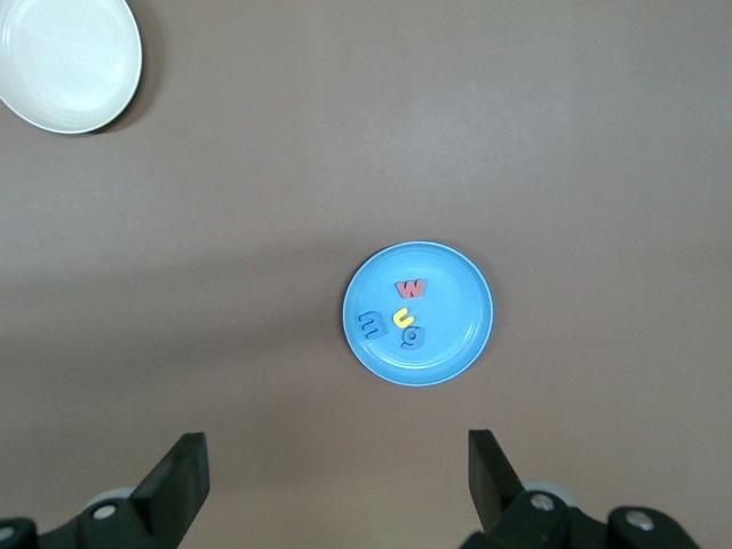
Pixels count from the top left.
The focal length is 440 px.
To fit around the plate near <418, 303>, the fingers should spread 19.7 cm.
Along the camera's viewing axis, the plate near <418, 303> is 60.0 cm out.
